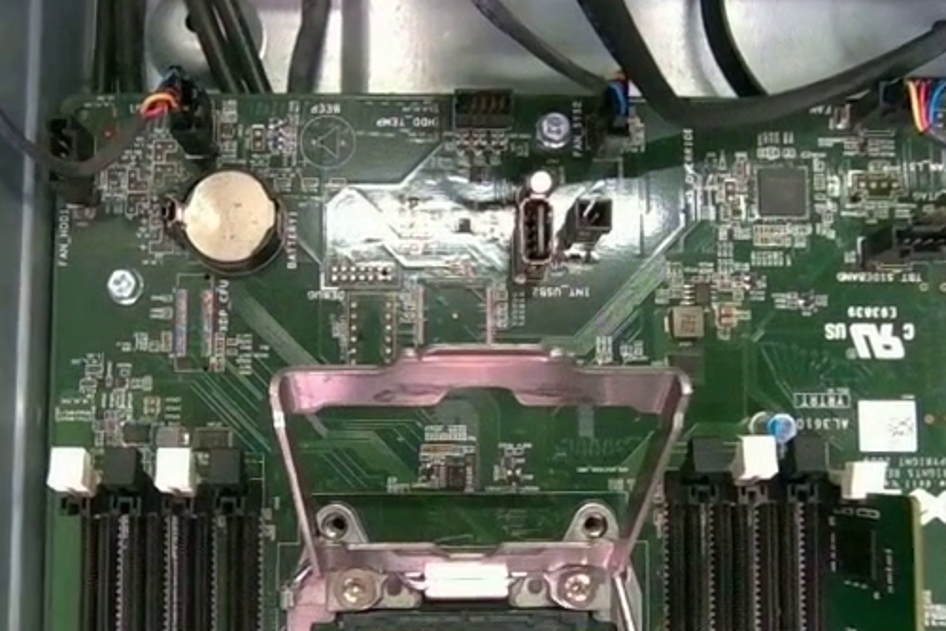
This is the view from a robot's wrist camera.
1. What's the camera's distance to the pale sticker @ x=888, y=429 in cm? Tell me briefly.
About 16.6 centimetres.
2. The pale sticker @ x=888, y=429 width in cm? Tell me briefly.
I'd say 1.3 centimetres.
